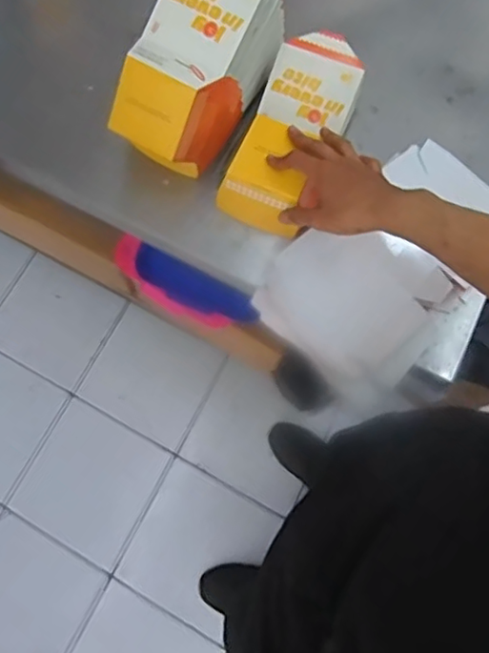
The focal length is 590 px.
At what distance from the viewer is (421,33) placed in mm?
805

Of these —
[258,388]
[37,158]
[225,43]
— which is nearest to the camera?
[225,43]

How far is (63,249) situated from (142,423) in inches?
18.50

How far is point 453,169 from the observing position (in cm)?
73.8

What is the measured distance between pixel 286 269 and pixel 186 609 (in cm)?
94.7

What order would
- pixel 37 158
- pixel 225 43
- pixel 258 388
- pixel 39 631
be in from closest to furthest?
1. pixel 225 43
2. pixel 37 158
3. pixel 39 631
4. pixel 258 388

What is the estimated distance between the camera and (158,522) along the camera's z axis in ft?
4.588

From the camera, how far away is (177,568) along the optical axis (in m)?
1.368

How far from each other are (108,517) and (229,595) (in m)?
0.321

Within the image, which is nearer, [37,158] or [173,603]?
[37,158]

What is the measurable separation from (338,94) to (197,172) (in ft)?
0.639

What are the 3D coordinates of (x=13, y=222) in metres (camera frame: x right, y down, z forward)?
(-0.503, -0.226, 1.231)

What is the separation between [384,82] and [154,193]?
343mm

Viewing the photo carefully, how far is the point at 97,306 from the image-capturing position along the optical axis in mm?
1546

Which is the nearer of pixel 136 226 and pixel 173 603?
pixel 136 226

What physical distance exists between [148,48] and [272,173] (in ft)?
0.634

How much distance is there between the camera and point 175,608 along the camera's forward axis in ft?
4.400

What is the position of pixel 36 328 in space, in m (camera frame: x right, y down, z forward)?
(-0.534, 0.004, 1.482)

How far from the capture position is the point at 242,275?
71.3 cm

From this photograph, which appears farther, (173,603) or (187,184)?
(173,603)

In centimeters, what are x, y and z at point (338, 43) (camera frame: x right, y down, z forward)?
(11.1, -33.1, 66.7)

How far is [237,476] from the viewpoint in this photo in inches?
57.06

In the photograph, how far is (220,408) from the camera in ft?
5.036
